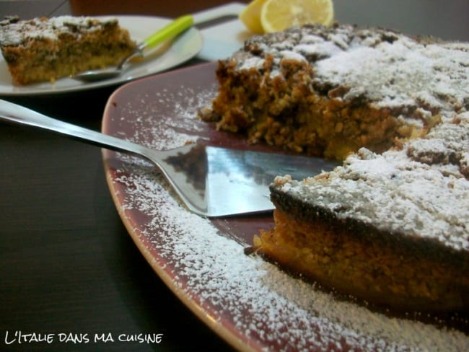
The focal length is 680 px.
Measure the width of the green utensil handle from the image. Tell me briefly. 1.4 centimetres, roughly.
